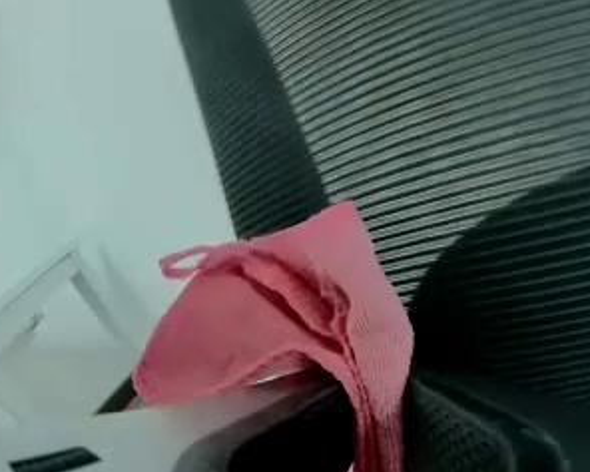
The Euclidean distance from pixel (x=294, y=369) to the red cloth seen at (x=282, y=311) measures 0.022m.
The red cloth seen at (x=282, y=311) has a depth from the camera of 0.112m.
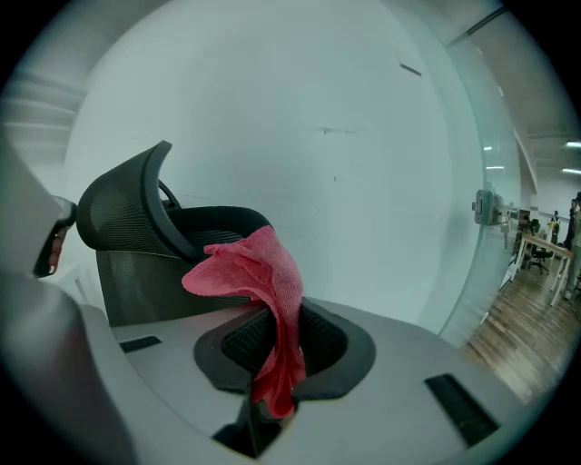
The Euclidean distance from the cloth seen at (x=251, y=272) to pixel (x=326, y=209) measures 0.206m.
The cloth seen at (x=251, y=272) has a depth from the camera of 0.102m.
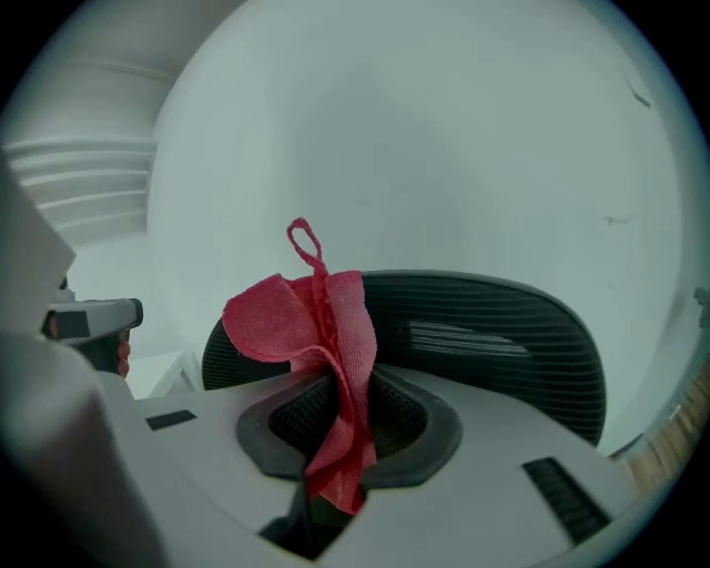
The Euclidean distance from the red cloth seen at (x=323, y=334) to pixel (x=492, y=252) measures 0.204m.
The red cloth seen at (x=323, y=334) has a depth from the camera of 0.094m.
